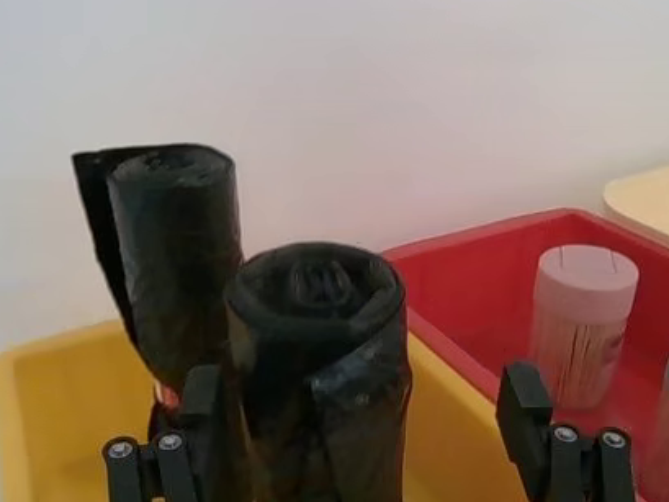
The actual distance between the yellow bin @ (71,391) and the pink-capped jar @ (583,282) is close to 27.9 centimeters.
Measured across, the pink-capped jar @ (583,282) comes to 5.1 centimeters.
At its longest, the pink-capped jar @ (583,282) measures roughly 9.7 centimeters.
